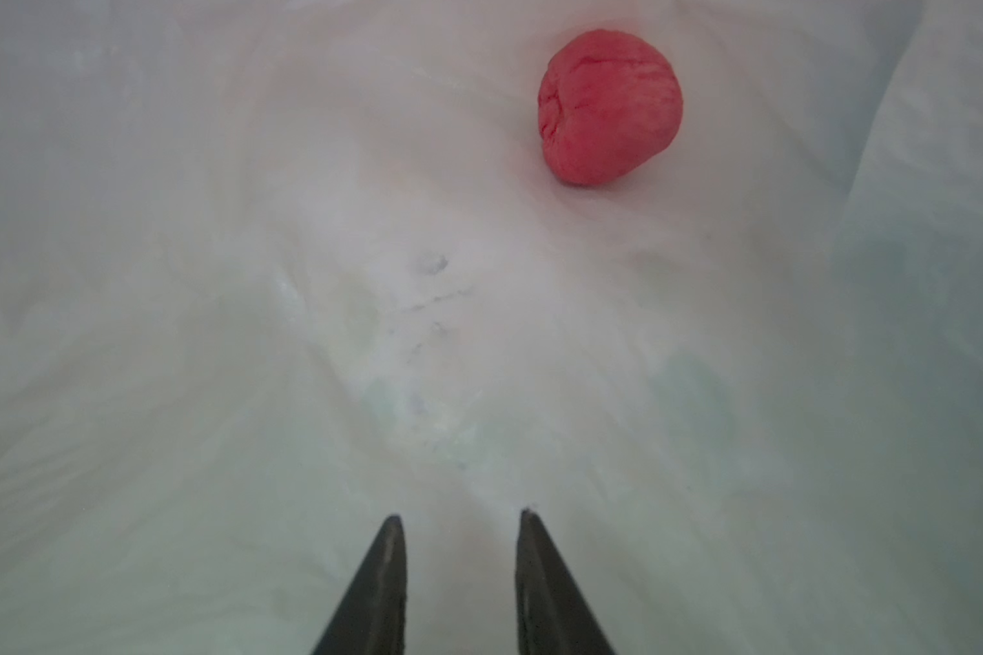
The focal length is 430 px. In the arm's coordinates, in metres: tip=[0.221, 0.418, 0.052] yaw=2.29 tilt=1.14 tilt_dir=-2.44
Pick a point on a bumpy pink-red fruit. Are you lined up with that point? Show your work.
Bumpy pink-red fruit: at (608, 96)
Where the gripper would land if it went straight down: (452, 573)
Gap right in the picture ≈ 0.069 m
Gap up in the picture ≈ 0.162 m
Picture right, in the arm's axes = (cos(yaw), sin(yaw)) = (cos(2.29), sin(2.29)) = (-0.659, 0.752)
Picture up, in the arm's axes = (-sin(yaw), cos(yaw)) = (-0.752, -0.659)
Move = gap right · picture right + gap up · picture up = 0.069 · (-0.659, 0.752) + 0.162 · (-0.752, -0.659) = (-0.167, -0.055) m
Goal = tip + move = (0.221, 0.418) + (-0.167, -0.055) = (0.054, 0.363) m
Length of the move = √((-0.167)² + (-0.055)²) = 0.176 m
Lined up (within 0.02 m)? 0.176 ≥ 0.02, so no
